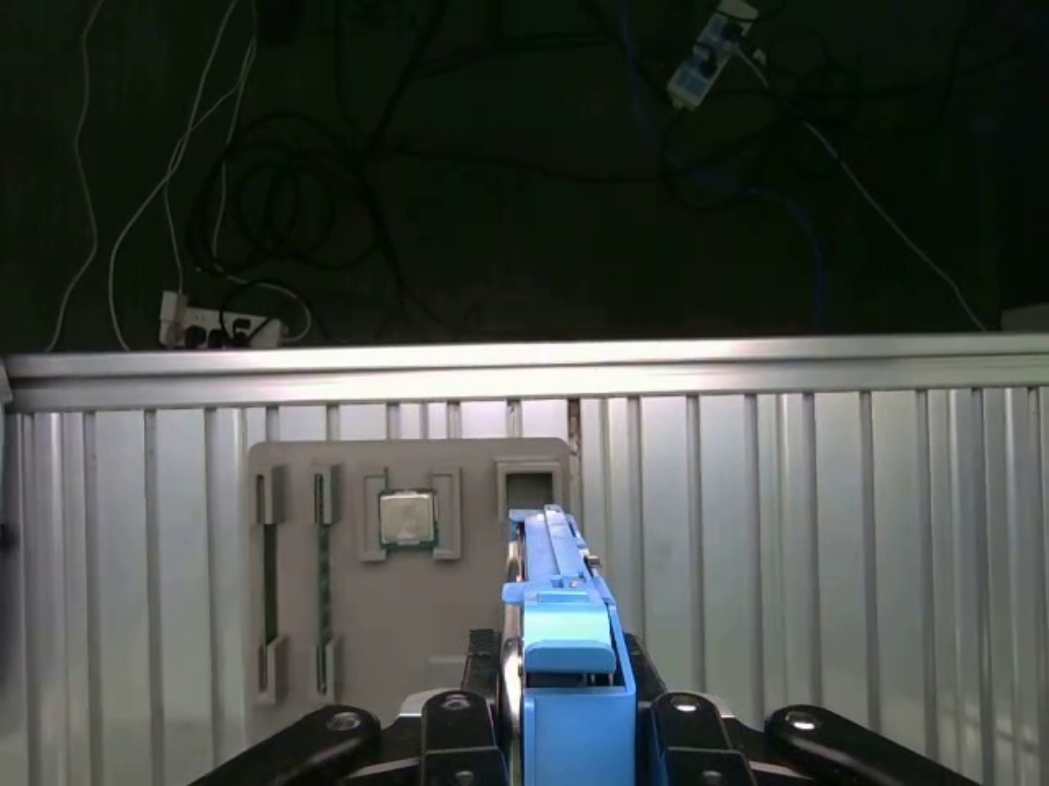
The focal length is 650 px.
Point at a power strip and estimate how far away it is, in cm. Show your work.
Location: (187, 328)
Opposite edges: (161, 320), (277, 320)
Span in the image = 277 - 161 = 116 px
Actual span ≈ 21.4 cm
Distance = focal length · actual span / span in the image = 650 · 21.4 / 116 = 119.9 cm
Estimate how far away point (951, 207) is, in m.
1.30
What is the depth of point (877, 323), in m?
1.29
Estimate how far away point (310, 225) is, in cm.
125.4
